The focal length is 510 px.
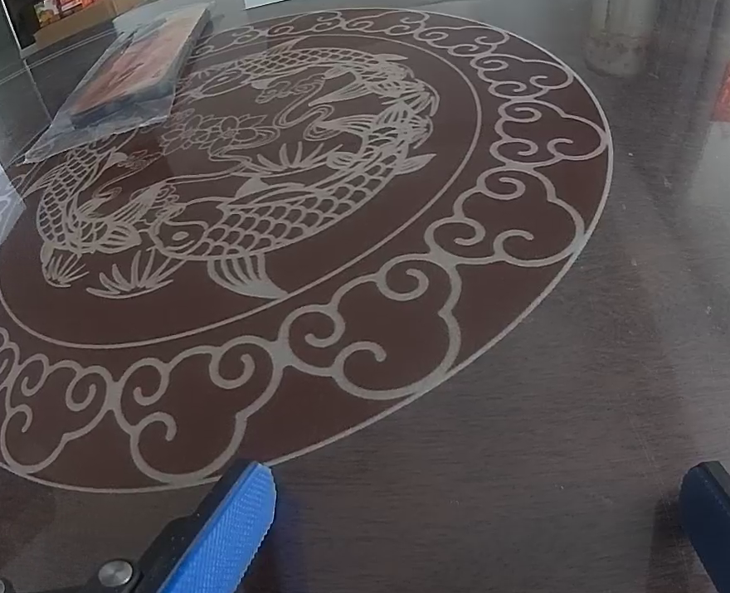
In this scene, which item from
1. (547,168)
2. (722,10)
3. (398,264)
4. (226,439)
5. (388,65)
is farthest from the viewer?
(722,10)

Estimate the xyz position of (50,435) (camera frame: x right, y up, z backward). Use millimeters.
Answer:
(-109, -43, -145)

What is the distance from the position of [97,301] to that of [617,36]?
1.025 ft

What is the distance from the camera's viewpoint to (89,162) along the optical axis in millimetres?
255

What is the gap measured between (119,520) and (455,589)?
3.68 inches

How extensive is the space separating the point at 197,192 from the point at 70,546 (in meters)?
0.14

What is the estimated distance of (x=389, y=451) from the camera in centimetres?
12.3

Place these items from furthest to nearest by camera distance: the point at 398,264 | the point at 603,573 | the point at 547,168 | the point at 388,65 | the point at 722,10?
the point at 722,10 > the point at 388,65 > the point at 547,168 > the point at 398,264 > the point at 603,573

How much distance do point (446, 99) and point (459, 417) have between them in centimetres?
15.8

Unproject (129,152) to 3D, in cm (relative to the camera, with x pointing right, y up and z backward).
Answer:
(-13.0, 7.7, -24.9)

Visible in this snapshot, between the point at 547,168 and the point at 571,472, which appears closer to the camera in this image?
the point at 571,472

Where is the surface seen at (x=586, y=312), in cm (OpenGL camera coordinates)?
(6.4, -0.4, -13.8)

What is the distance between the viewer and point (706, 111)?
0.20m

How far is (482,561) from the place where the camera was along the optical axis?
0.333 ft

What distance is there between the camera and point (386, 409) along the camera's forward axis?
131mm

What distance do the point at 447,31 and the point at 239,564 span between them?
29.3 centimetres

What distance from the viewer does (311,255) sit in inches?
6.77

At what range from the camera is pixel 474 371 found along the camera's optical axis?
0.13 metres

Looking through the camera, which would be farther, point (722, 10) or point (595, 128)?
point (722, 10)

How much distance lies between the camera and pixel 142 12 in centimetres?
46.5

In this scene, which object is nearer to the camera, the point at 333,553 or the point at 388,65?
the point at 333,553

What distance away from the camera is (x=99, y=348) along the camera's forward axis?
164mm

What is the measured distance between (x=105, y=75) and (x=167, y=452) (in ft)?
0.99
